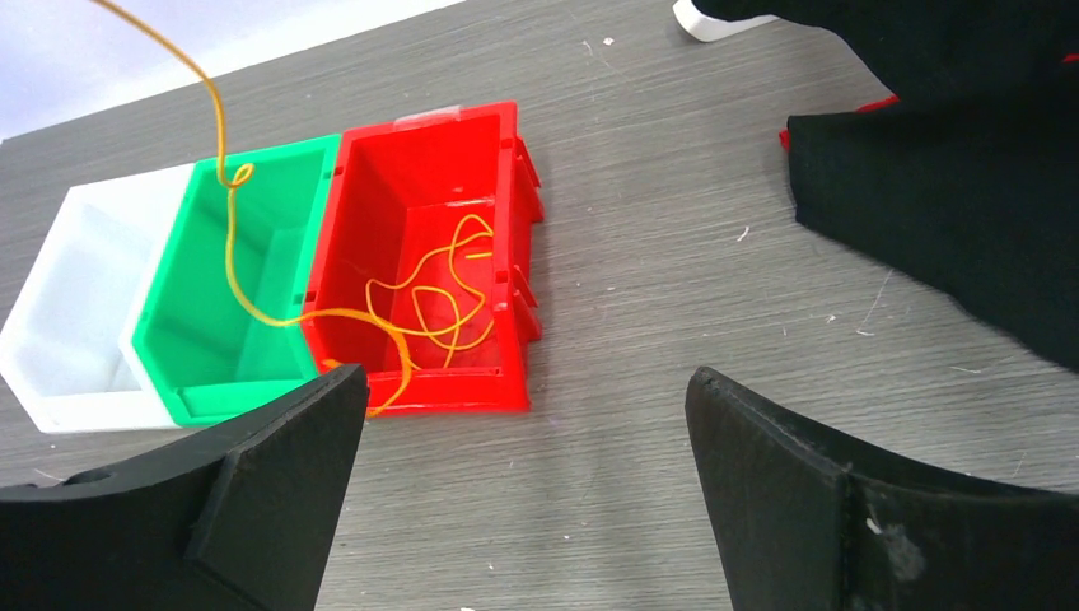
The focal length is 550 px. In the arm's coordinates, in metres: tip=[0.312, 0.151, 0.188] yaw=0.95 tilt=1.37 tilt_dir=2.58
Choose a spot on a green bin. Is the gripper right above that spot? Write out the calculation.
Green bin: pixel (264, 158)
Where the gripper would land: (619, 491)
Offset right in the image ~ -0.216 m
Offset up in the image ~ 0.217 m
Image right, in the arm's axes = (cos(yaw), sin(yaw)) = (cos(0.95), sin(0.95)) = (0.582, 0.813)
Image up, in the arm's axes = (-sin(yaw), cos(yaw)) = (-0.813, 0.582)
Move = offset right * image right + offset up * image up = -0.216 * (0.582, 0.813) + 0.217 * (-0.813, 0.582) = (-0.302, -0.049) m
Goal = tip + move = (0.312, 0.151) + (-0.302, -0.049) = (0.010, 0.102) m
Distance to move = sqrt((-0.302)**2 + (-0.049)**2) = 0.306 m
Lined up (within 0.02 m)? 0.306 >= 0.02, so no
